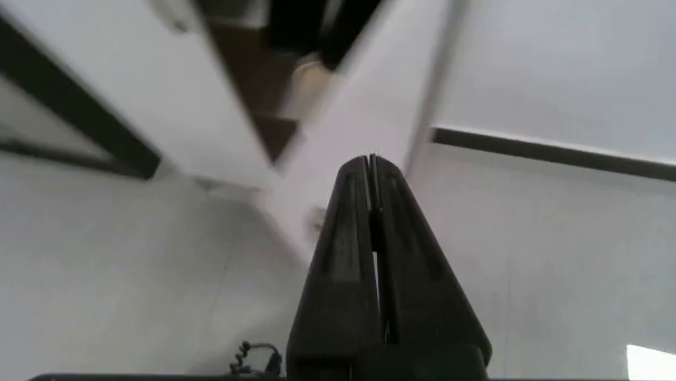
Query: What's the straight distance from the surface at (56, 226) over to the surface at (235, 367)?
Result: Roughly 653 mm.
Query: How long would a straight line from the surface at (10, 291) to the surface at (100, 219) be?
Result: Just about 295 mm.
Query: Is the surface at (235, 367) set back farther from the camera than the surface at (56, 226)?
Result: no
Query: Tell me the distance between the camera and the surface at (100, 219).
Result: It's 1001 mm away.
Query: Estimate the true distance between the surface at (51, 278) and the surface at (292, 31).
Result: About 978 mm.
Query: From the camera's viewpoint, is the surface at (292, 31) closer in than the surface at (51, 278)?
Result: yes
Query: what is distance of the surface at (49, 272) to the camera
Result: It's about 976 mm away.
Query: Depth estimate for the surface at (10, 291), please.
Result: I'd say 974 mm.
